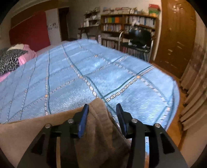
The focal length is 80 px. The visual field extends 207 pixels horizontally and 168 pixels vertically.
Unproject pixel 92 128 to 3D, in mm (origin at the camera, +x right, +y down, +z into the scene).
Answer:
(-13, 59, 99)

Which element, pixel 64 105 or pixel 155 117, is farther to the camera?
pixel 64 105

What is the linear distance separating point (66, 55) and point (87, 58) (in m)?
0.19

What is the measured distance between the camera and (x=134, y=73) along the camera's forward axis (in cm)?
22.9

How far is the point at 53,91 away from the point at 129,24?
1971mm

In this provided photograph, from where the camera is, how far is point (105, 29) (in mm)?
1958

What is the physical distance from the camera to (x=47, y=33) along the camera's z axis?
81.81 inches

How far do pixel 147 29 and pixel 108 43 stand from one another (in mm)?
1254

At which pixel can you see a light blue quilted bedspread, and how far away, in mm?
(72, 82), 233 mm

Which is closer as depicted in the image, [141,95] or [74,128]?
[74,128]

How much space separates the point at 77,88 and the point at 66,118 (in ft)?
0.34

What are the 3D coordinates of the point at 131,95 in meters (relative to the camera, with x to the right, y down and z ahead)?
(0.068, 0.023, 0.179)

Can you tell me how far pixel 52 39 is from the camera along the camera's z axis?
101.57 inches

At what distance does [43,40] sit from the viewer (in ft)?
6.97

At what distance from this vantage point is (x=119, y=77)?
0.23 meters

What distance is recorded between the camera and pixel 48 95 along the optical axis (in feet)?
0.68

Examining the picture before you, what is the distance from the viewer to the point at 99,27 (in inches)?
77.51

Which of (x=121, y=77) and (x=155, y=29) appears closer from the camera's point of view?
(x=121, y=77)
